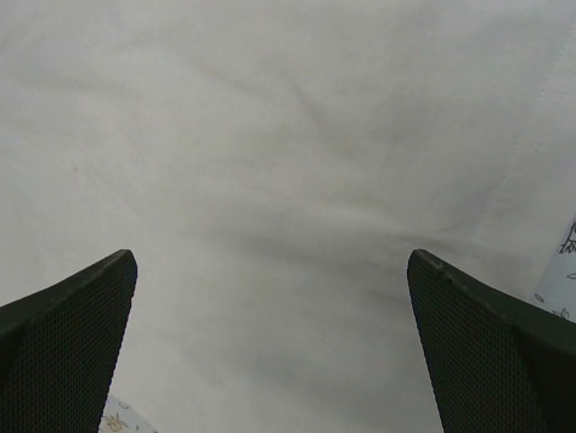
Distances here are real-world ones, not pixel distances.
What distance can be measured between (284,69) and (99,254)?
140 millimetres

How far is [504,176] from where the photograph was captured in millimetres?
165

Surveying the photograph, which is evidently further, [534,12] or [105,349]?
[534,12]

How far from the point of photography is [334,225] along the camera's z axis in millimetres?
194

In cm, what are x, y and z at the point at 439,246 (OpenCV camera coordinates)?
(5.6, 1.1, 17.9)

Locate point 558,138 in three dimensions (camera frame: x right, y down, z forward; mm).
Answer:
(88, -26, 157)

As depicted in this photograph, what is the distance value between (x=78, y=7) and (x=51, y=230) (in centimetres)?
11.8

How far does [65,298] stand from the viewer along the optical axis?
0.100 metres

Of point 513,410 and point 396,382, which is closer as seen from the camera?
point 513,410

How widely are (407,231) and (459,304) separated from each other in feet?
0.249

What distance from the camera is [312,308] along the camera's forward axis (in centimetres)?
20.6

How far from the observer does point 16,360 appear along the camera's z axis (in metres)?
0.081

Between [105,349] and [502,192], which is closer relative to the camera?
[105,349]

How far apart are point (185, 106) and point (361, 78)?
0.262 ft

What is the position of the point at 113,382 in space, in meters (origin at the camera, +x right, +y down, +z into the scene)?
(-0.097, 0.092, 0.265)

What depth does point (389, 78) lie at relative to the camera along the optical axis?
173mm

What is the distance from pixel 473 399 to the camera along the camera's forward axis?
10.2 centimetres

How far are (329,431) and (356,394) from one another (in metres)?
0.024

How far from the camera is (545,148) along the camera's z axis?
0.159 meters

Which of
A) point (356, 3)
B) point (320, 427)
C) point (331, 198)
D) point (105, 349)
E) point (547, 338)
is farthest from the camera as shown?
point (320, 427)

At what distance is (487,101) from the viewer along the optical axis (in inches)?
6.39

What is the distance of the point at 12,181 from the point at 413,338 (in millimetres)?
228

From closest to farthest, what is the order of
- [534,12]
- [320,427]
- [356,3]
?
[534,12], [356,3], [320,427]
